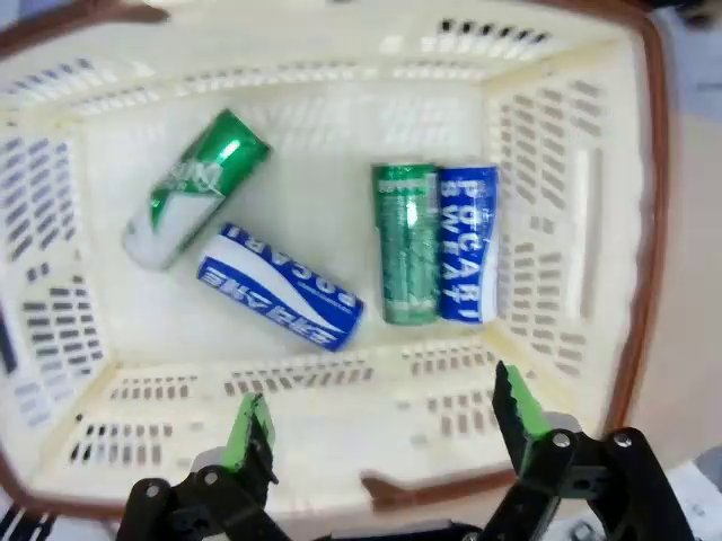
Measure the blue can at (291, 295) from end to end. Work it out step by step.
Real span: about 12.7 cm
Edge pixels: (207, 247), (352, 330)
Span in pixels = sqrt((352 - 207)^2 + (330 - 247)^2) = 167 px
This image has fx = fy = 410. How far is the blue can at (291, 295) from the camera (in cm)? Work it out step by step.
Depth = focal length * real span / span in pixels = 410 * 12.7 / 167 = 31.2 cm
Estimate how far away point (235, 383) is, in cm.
31.7
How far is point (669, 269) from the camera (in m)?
0.41
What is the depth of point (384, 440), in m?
0.24
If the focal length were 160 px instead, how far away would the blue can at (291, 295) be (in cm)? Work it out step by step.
Depth = focal length * real span / span in pixels = 160 * 12.7 / 167 = 12.2 cm
